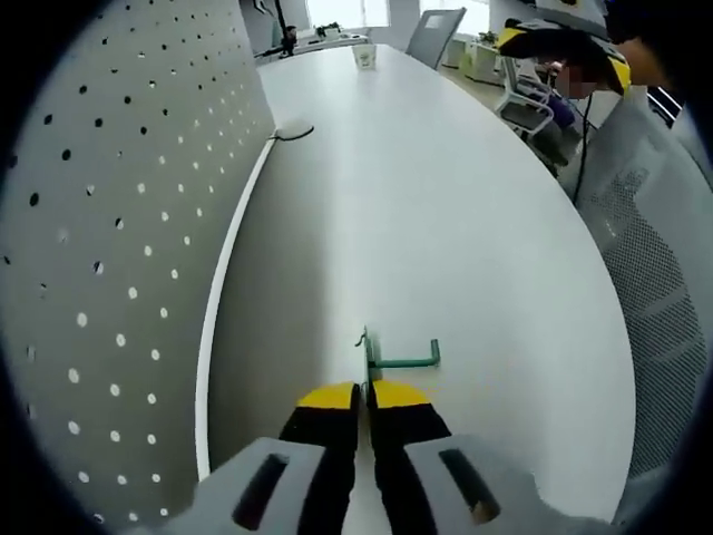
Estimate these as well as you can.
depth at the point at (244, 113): 8 in.
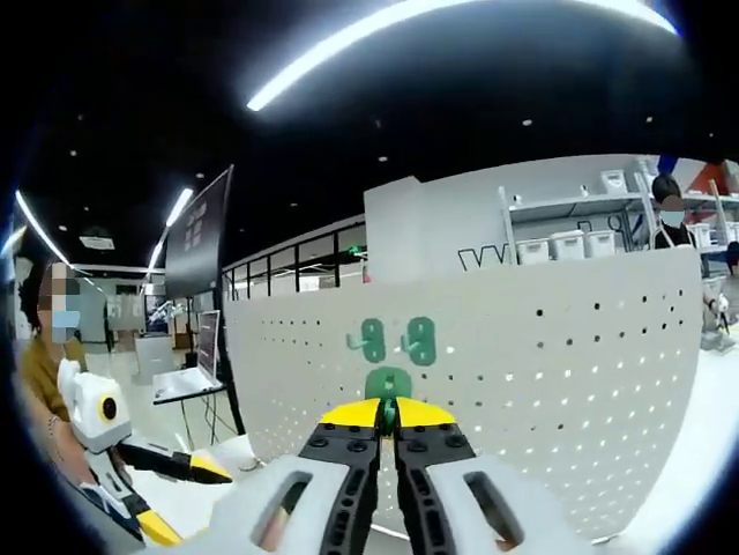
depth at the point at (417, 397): 8 in.
